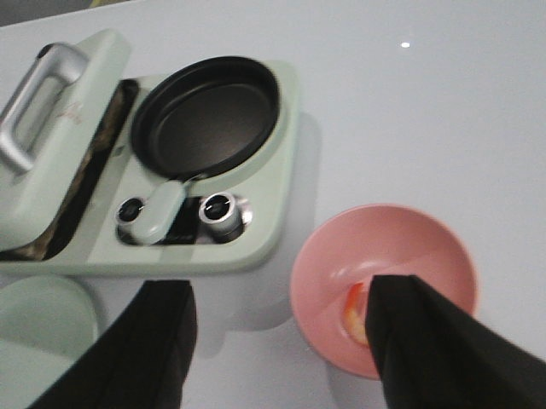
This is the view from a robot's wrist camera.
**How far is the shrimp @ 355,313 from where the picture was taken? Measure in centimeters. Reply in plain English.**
Relative to the camera, the shrimp @ 355,313 sits at a depth of 34.3 cm.

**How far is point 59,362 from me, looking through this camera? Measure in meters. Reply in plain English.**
Along the camera's viewing axis, point 59,362 is 0.400 m out.

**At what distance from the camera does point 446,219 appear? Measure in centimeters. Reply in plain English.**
The depth of point 446,219 is 38.8 cm.

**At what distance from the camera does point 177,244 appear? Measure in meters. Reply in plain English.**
The distance from the camera to point 177,244 is 0.375 m.

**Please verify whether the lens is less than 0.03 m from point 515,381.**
Nope

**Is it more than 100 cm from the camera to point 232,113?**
Nope

